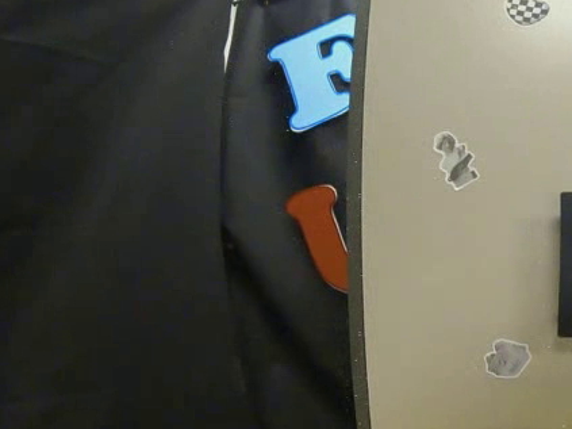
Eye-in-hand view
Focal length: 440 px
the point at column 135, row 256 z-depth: 83 cm
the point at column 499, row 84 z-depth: 38 cm
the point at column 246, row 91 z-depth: 106 cm
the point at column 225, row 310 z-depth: 103 cm
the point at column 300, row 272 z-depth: 108 cm
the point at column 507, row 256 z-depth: 37 cm
